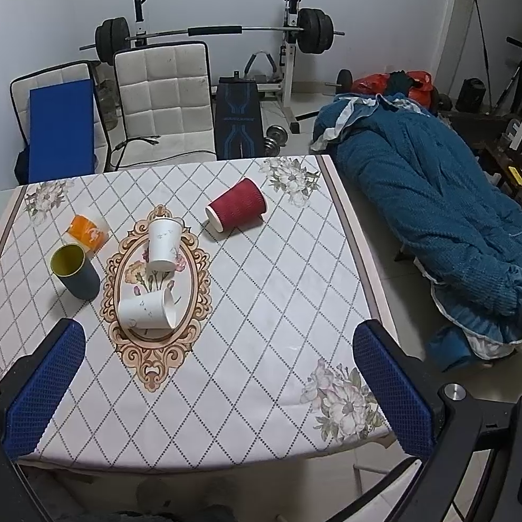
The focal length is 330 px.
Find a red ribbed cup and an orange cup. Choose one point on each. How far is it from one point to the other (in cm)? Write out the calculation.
Red ribbed cup: at (237, 205), depth ≈ 65.8 cm
Orange cup: at (87, 233), depth ≈ 63.5 cm
Difference in the image plane ≈ 31.2 cm
Depth difference = 65.8 − 63.5 = 2.3 cm
Total distance = √(difference in the image plane² + depth difference²) = √(31.2² + 2.3²) = 31.3 cm
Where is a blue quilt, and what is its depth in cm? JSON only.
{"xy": [447, 213], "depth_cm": 110.8}
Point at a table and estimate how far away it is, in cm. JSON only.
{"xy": [247, 371], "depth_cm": 51.0}
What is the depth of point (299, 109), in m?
2.35
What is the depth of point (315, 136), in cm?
190.1
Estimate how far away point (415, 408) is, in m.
0.07
